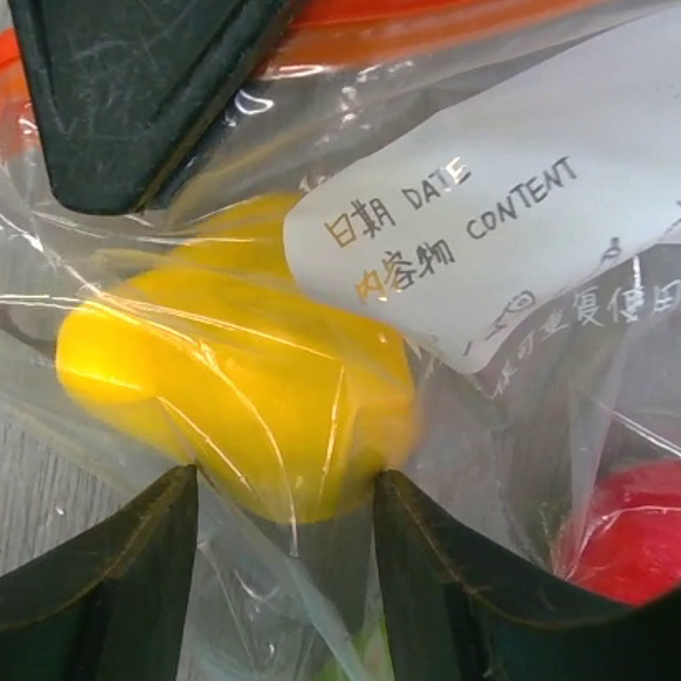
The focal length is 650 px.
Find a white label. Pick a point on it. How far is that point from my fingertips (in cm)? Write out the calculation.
Where the fingertips would meet: at (284, 482), depth ≈ 14.9 cm
White label: at (602, 156), depth ≈ 13.1 cm
Forward = object depth − fingertip depth = 13.1 − 14.9 = -1.8 cm
Right of the fingertips ≈ 6.5 cm
Down from the fingertips ≈ -6.8 cm
Distance = √(forward² + right² + down²) = √((-1.8)² + 6.5² + (-6.8)²) = 9.6 cm
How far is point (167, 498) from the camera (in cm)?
12.1
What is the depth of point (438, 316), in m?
0.122
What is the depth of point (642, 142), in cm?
13.3
